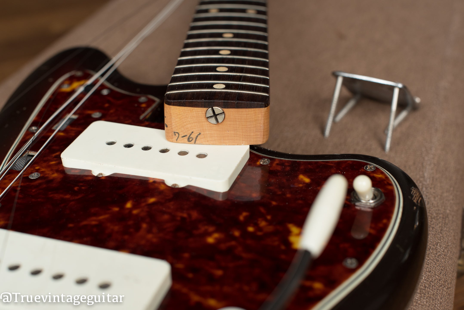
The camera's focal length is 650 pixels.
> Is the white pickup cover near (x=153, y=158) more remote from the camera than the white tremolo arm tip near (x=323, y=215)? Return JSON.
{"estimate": true}
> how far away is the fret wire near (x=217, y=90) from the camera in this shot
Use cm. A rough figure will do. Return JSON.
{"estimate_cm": 36}
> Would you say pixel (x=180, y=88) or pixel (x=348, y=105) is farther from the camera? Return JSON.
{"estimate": "pixel (x=348, y=105)"}
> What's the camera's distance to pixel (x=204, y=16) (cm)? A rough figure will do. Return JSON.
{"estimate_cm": 47}
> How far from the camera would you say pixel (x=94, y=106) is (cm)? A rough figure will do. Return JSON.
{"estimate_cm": 41}
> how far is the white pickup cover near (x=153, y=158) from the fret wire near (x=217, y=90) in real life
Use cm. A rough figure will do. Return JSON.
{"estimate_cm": 5}
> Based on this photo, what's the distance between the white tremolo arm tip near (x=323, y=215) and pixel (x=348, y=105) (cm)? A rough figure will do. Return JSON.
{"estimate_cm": 25}
